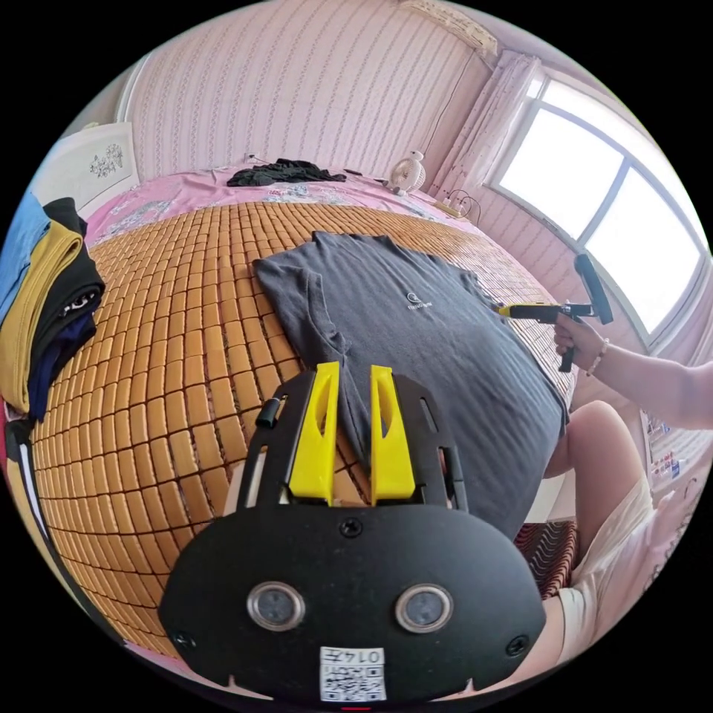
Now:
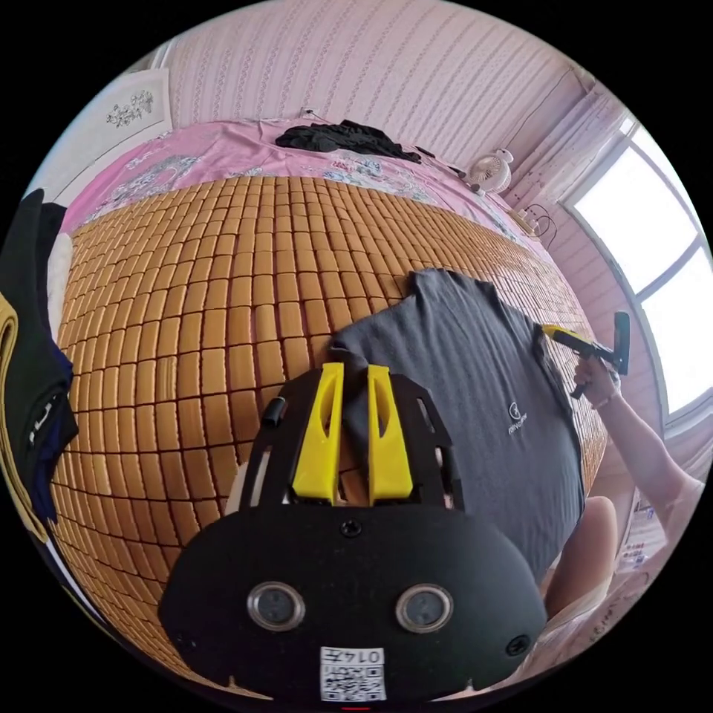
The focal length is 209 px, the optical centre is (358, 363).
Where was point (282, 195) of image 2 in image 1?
[234, 214]
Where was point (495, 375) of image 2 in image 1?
[389, 278]
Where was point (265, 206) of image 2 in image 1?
[224, 220]
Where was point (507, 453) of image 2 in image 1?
[409, 319]
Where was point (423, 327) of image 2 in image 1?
[321, 255]
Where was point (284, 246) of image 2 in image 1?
[236, 235]
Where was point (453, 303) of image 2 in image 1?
[349, 247]
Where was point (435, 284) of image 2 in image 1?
[334, 239]
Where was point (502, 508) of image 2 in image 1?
[417, 354]
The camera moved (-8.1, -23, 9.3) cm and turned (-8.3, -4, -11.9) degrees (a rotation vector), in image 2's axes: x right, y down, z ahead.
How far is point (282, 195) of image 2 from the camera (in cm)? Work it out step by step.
Match in image 1: (234, 214)
Lens distortion: too large to triangulate
Estimated depth ≈ 29.5 cm
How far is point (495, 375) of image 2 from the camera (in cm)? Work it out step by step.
Match in image 1: (389, 278)
Lens distortion: too large to triangulate
Estimated depth ≈ 28.2 cm
